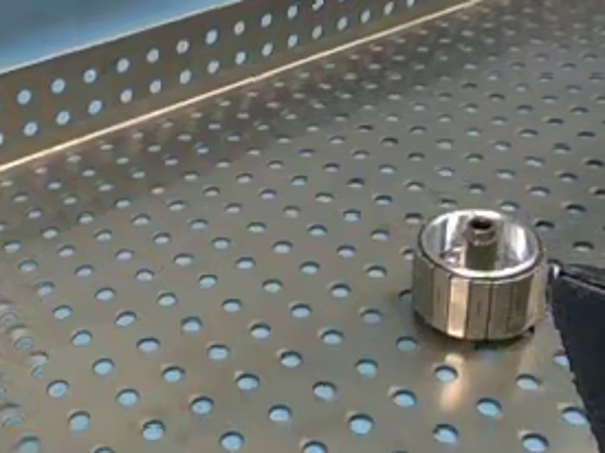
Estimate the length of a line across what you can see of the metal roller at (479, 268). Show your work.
True size ~ 3.8 cm
Edge pixels: (479, 210), (479, 339)
Apparent size = 339 - 210 = 129 px
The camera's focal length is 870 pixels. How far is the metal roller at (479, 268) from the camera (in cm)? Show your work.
Depth = focal length * true size / apparent size = 870 * 3.8 / 129 = 25.6 cm
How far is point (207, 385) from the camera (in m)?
0.239
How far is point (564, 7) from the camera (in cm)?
43.4
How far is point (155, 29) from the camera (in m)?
0.359
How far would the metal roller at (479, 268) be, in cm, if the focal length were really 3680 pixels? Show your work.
Depth = focal length * true size / apparent size = 3680 * 3.8 / 129 = 108.4 cm
